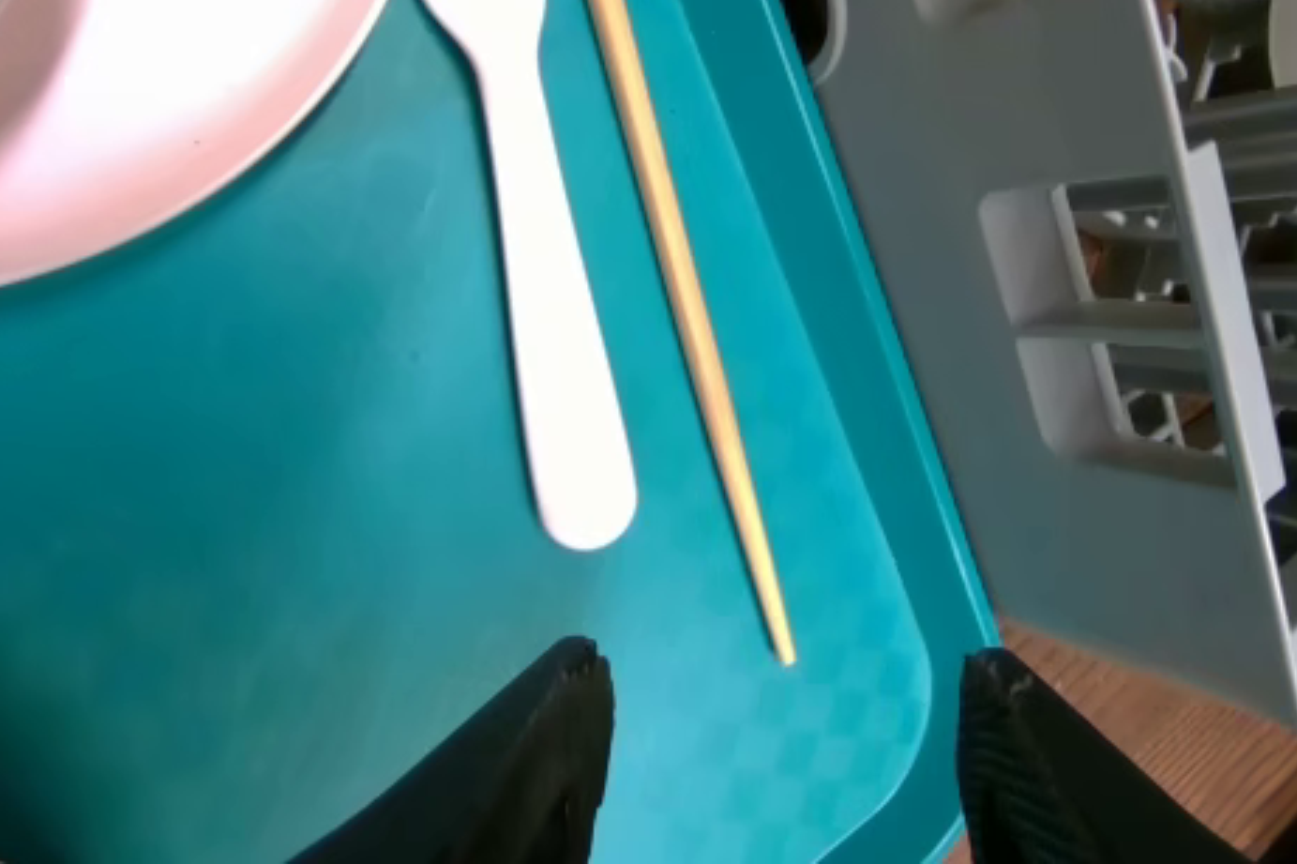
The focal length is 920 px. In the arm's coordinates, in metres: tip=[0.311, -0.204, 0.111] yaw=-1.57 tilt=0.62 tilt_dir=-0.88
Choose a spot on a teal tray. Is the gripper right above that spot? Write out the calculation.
Teal tray: at (232, 578)
Spot straight below the gripper: (526, 480)
Offset right in the image ≈ -0.055 m
Offset up in the image ≈ -0.015 m
Image right, in the arm's axes = (cos(yaw), sin(yaw)) = (cos(-1.57), sin(-1.57)) = (0.001, -1.000)
Image up, in the arm's axes = (-sin(yaw), cos(yaw)) = (1.000, 0.001)
Move = offset right × image right + offset up × image up = -0.055 × (0.001, -1.000) + (-0.015) × (1.000, 0.001) = (-0.015, 0.055) m
Target = tip + move = (0.311, -0.204) + (-0.015, 0.055) = (0.296, -0.149) m
Distance to move = √((-0.015)² + 0.055²) = 0.057 m
Lined up (within 0.02 m)? 0.057 ≥ 0.02, so no
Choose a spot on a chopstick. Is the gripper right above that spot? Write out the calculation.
Chopstick: at (693, 339)
Spot straight below the gripper: (526, 480)
Offset right in the image ≈ 0.039 m
Offset up in the image ≈ 0.030 m
Image right, in the arm's axes = (cos(yaw), sin(yaw)) = (cos(-1.57), sin(-1.57)) = (0.001, -1.000)
Image up, in the arm's axes = (-sin(yaw), cos(yaw)) = (1.000, 0.001)
Move = offset right × image right + offset up × image up = 0.039 × (0.001, -1.000) + 0.030 × (1.000, 0.001) = (0.030, -0.039) m
Target = tip + move = (0.311, -0.204) + (0.030, -0.039) = (0.341, -0.243) m
Distance to move = √(0.030² + (-0.039)²) = 0.049 m
Lined up (within 0.02 m)? 0.049 ≥ 0.02, so no
